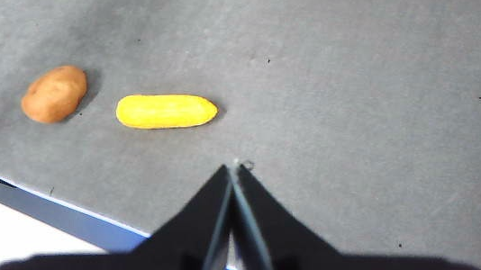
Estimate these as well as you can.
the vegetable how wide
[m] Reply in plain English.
0.067 m wide.
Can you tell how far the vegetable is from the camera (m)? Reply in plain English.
That's 0.551 m.
